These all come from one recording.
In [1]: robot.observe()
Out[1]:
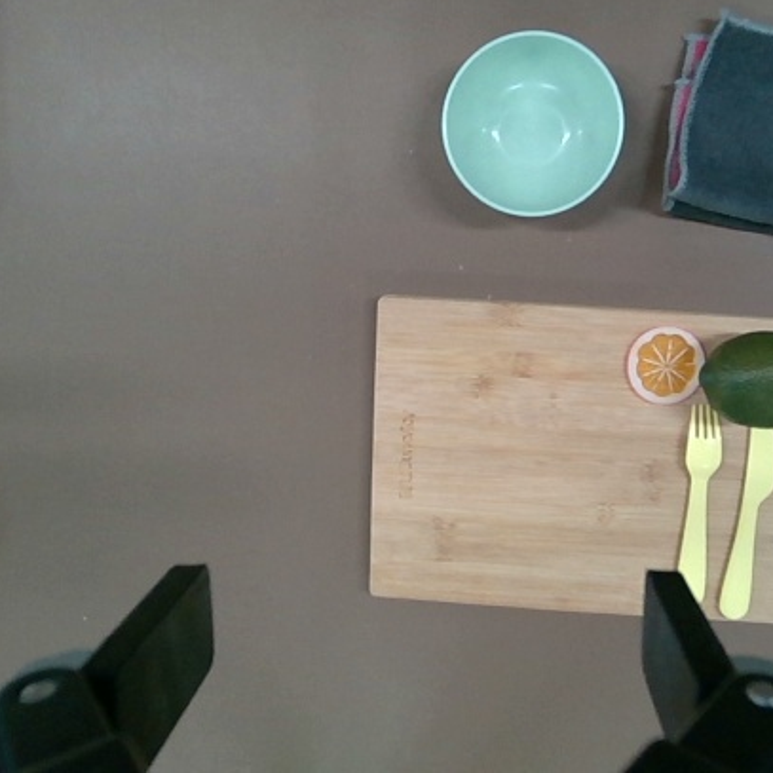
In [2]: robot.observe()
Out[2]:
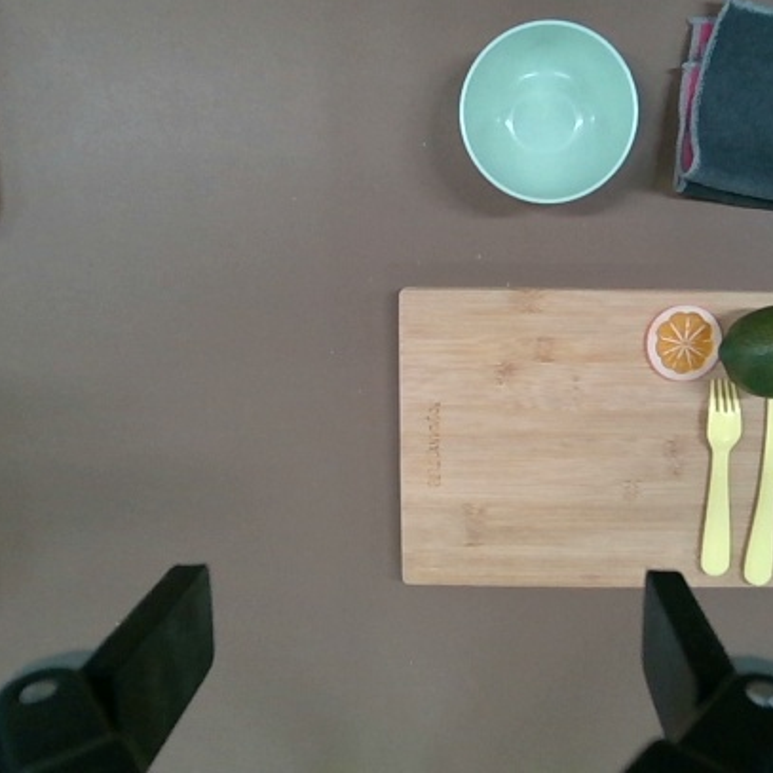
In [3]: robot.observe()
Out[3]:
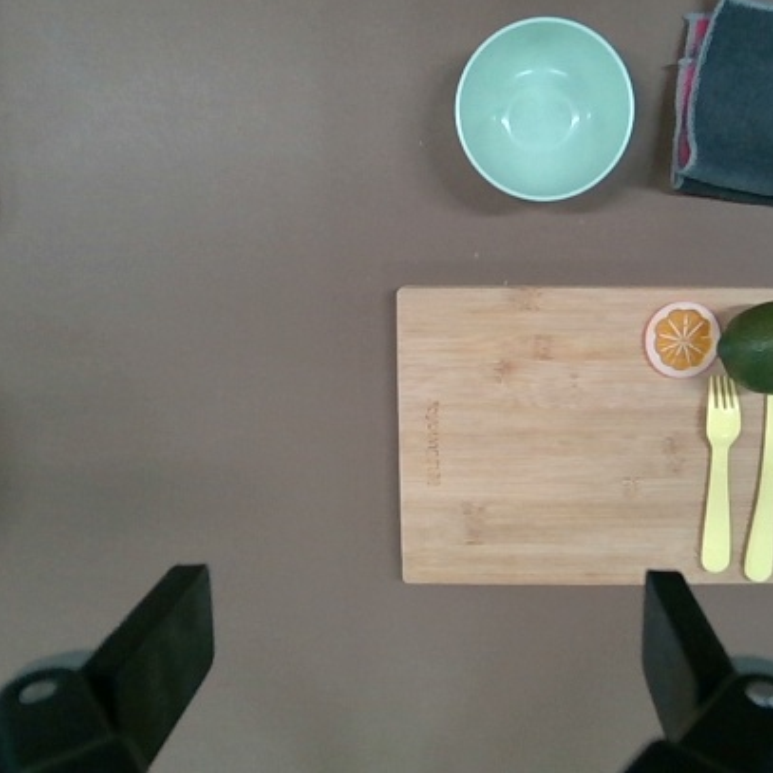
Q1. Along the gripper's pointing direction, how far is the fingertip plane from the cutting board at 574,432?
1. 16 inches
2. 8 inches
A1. 1. 16 inches

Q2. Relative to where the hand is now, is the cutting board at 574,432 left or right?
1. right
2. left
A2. 1. right

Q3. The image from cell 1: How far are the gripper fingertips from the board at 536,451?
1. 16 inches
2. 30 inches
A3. 1. 16 inches

